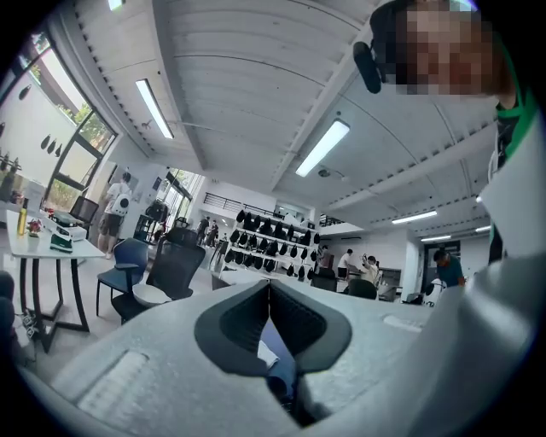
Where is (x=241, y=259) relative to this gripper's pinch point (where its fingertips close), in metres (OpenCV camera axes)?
(-0.606, 0.818, 2.437)

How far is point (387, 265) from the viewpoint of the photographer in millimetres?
3882

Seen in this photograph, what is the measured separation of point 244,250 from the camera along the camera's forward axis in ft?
8.492

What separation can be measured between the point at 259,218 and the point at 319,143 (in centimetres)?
184.1

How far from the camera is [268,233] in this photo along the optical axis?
2843 mm

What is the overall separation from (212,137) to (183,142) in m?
0.857

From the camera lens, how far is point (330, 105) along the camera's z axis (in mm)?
1212

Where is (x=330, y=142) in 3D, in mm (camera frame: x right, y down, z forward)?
(733, -920, 1372)

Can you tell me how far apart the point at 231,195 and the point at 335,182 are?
4801 mm

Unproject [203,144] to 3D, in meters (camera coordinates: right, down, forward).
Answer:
(-1.476, -1.584, 2.422)

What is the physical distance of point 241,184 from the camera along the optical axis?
3.459 metres

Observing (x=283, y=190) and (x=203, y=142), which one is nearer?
(x=203, y=142)

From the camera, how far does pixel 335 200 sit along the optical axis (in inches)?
137.87

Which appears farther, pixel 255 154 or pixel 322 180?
pixel 322 180

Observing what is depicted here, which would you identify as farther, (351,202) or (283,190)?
(283,190)

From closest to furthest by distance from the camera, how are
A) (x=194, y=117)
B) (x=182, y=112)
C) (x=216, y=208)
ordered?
1. (x=182, y=112)
2. (x=194, y=117)
3. (x=216, y=208)

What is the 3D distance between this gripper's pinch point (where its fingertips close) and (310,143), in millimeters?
2287

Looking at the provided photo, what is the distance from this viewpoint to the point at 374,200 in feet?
9.366

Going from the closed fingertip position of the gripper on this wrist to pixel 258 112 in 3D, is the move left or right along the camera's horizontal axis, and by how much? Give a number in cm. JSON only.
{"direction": "left", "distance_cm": 19.2}

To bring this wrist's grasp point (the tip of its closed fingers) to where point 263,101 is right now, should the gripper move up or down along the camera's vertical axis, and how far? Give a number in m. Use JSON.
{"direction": "up", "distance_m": 1.591}

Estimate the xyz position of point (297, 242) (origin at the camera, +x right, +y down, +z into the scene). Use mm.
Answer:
(638, 631, 3048)

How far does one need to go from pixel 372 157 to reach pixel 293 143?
136.4 cm

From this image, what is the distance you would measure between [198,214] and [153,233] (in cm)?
233.4

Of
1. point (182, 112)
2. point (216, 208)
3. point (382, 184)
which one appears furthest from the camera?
point (216, 208)

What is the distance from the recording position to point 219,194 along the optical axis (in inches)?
233.24

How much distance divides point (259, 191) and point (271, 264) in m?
1.971

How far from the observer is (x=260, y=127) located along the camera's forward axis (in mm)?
1821
